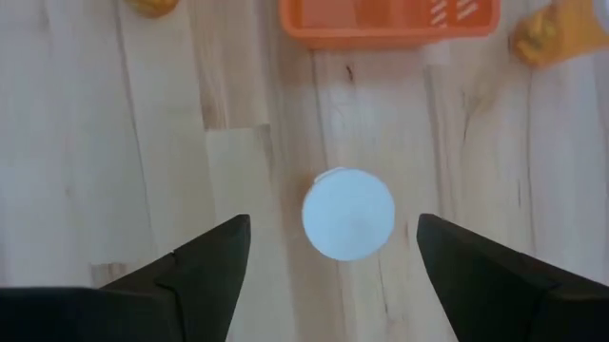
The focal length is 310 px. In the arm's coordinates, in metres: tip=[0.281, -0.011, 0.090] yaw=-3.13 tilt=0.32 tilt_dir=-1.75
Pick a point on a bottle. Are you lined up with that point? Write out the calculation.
Bottle: pixel (563, 32)
Where the gripper would land: (321, 208)
Offset right in the image ≈ 0.154 m
Offset up in the image ≈ 0.101 m
Image right, in the arm's axes = (cos(yaw), sin(yaw)) = (cos(-3.13), sin(-3.13)) = (-1.000, -0.012)
Image up, in the arm's axes = (-sin(yaw), cos(yaw)) = (0.012, -1.000)
Move = offset right × image right + offset up × image up = 0.154 × (-1.000, -0.012) + 0.101 × (0.012, -1.000) = (-0.153, -0.103) m
Target = tip + move = (0.281, -0.011) + (-0.153, -0.103) = (0.128, -0.114) m
Distance to move = √((-0.153)² + (-0.103)²) = 0.184 m
Lined up (within 0.02 m)? 0.184 ≥ 0.02, so no
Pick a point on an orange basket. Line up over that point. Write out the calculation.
Orange basket: pixel (316, 14)
Where the gripper would land: (321, 208)
Offset right in the image ≈ 0.003 m
Offset up in the image ≈ 0.120 m
Image right, in the arm's axes = (cos(yaw), sin(yaw)) = (cos(-3.13), sin(-3.13)) = (-1.000, -0.012)
Image up, in the arm's axes = (-sin(yaw), cos(yaw)) = (0.012, -1.000)
Move = offset right × image right + offset up × image up = 0.003 × (-1.000, -0.012) + 0.120 × (0.012, -1.000) = (-0.002, -0.120) m
Target = tip + move = (0.281, -0.011) + (-0.002, -0.120) = (0.279, -0.131) m
Distance to move = √((-0.002)² + (-0.120)²) = 0.120 m
Lined up already (within 0.02 m)? 0.120 ≥ 0.02, so no
